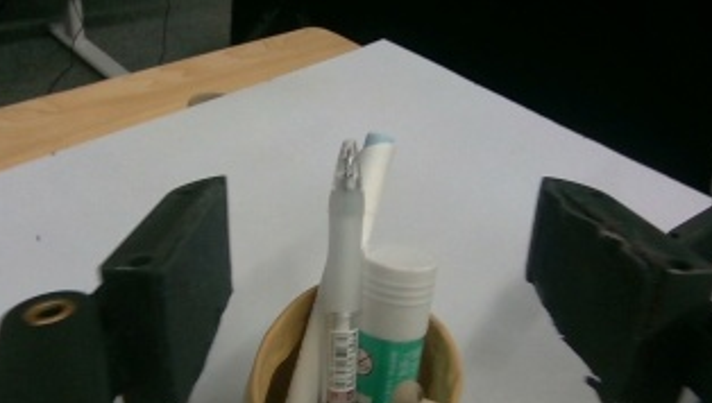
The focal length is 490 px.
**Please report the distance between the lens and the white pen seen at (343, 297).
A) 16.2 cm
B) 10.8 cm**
A

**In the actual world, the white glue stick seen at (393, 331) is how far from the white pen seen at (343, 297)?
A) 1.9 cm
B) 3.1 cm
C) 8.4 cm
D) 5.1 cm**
A

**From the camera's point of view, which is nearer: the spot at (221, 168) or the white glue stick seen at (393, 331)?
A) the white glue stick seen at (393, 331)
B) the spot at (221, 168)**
A

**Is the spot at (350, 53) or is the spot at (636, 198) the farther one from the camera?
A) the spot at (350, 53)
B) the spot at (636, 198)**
A

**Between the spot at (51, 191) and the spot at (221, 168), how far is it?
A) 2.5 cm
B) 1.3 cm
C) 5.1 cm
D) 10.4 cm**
D

